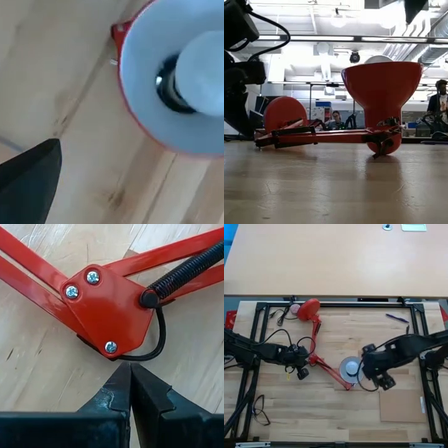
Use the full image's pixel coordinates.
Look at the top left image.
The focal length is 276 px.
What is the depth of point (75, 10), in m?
0.31
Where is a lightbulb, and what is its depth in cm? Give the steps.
Location: (220, 72)
Edge pixels: (219, 30), (219, 115)
Apparent size = 115 - 30 = 85 px
Physical size: about 5.7 cm
Distance = focal length * physical size / apparent size = 276 * 5.7 / 85 = 18.5 cm
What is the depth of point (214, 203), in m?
0.34
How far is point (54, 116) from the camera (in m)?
0.31
